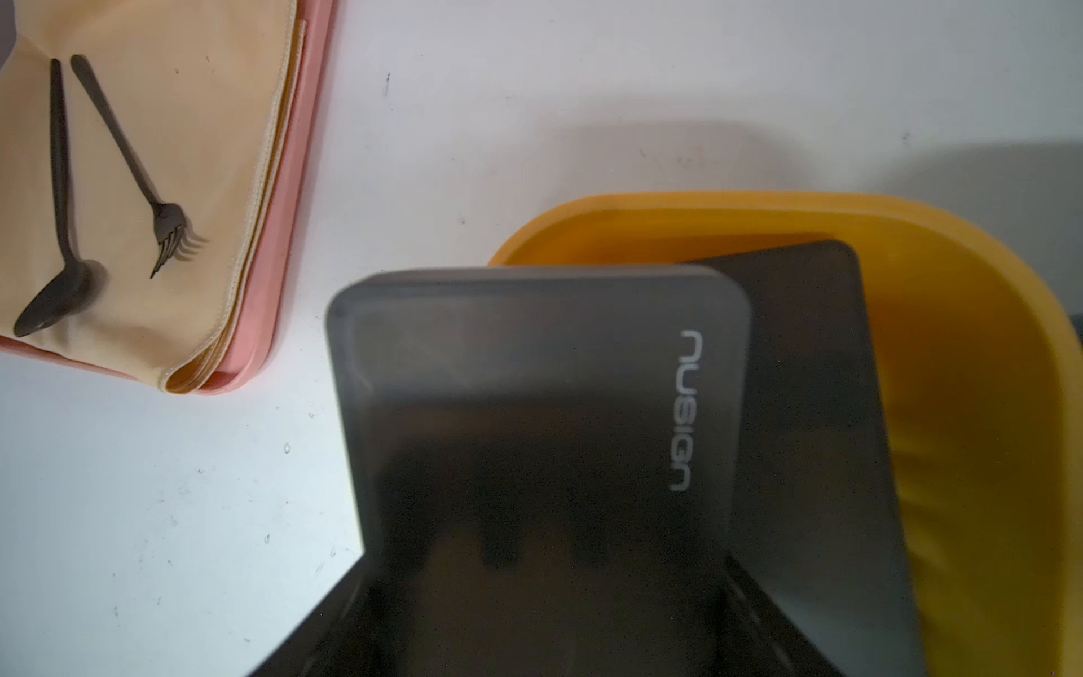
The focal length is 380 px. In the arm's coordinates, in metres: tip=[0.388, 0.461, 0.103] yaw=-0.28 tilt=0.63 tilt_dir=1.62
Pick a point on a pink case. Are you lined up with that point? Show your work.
Pink case: pixel (246, 356)
Where the gripper would land if lowered vertically: (585, 477)
Offset right in the picture ≈ -0.186 m
Offset up in the picture ≈ 0.054 m
Picture right, in the arm's axes = (cos(yaw), sin(yaw)) = (cos(-0.28), sin(-0.28)) = (0.961, -0.276)
Picture up, in the arm's axes = (-sin(yaw), cos(yaw)) = (0.276, 0.961)
Move = offset right × picture right + offset up × picture up = -0.186 × (0.961, -0.276) + 0.054 × (0.276, 0.961) = (-0.164, 0.103) m
Goal = tip + move = (0.388, 0.461) + (-0.164, 0.103) = (0.224, 0.564) m
Length of the move = √((-0.164)² + 0.103²) = 0.194 m
Lined up (within 0.02 m)? 0.194 ≥ 0.02, so no
